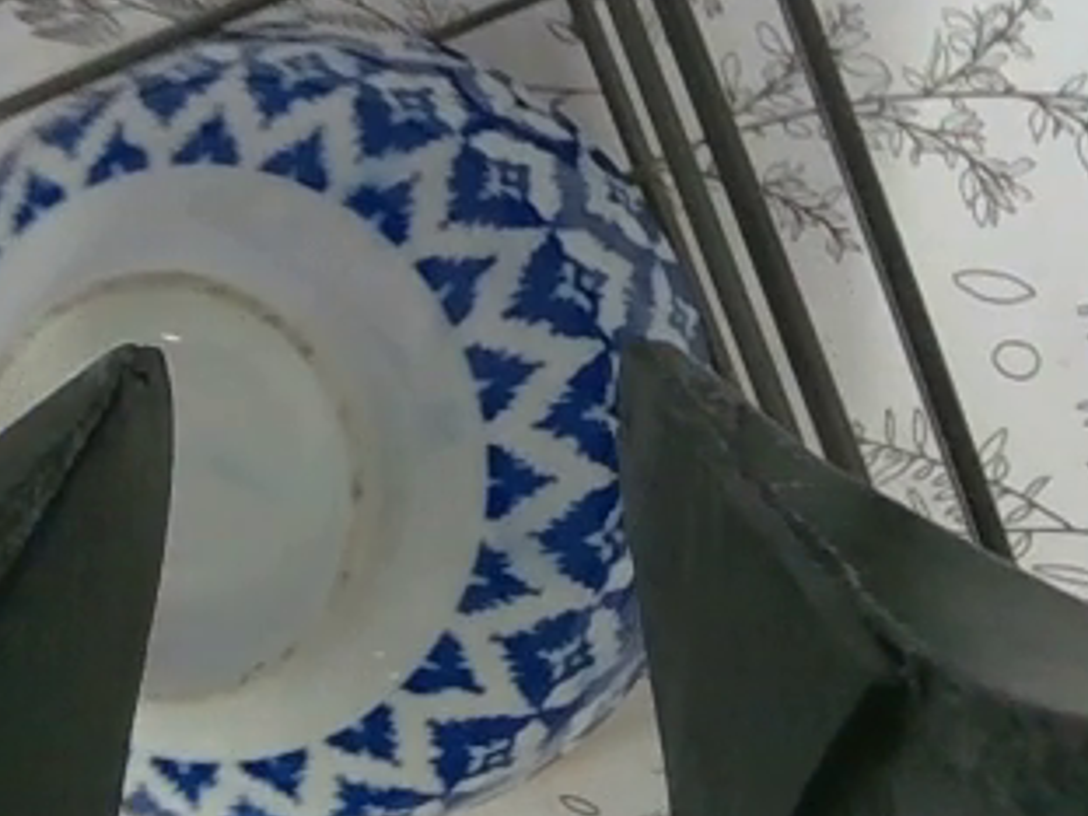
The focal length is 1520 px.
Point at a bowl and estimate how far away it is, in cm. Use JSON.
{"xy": [474, 250], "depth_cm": 17.6}
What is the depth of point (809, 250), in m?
0.231
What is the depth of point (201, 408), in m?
0.163
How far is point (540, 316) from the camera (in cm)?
17.6
